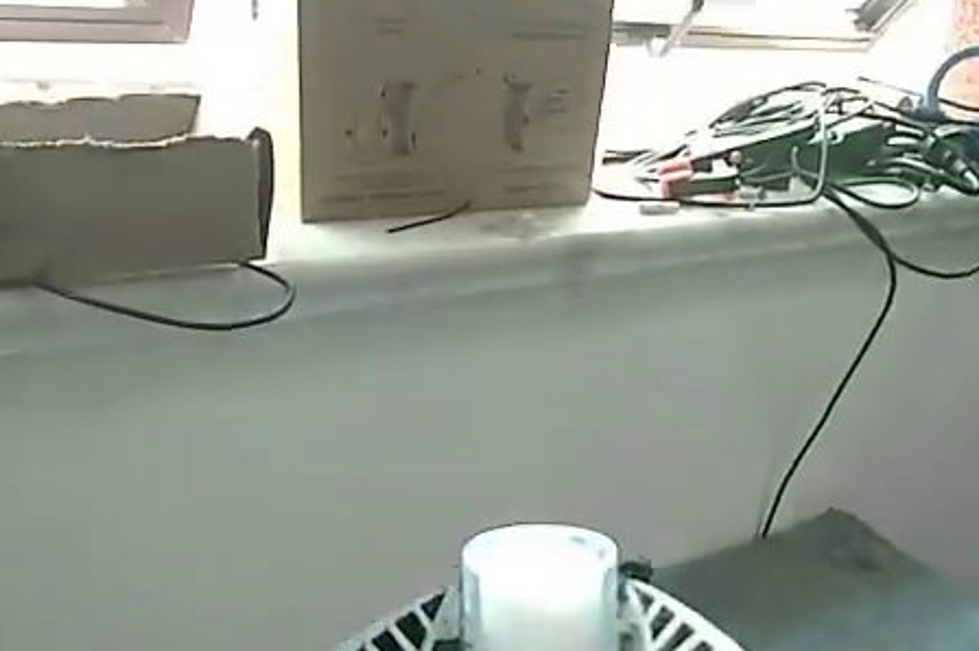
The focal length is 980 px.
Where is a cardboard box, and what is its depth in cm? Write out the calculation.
Position in the image: (440, 64)
Edge pixels: (278, 79), (602, 79)
Apparent size = 602 - 278 = 324 px
Actual size: about 18.1 cm
Depth = focal length * actual size / apparent size = 980 * 18.1 / 324 = 54.7 cm
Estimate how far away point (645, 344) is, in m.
0.618
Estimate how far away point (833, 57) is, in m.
1.198
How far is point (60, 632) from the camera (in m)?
0.473
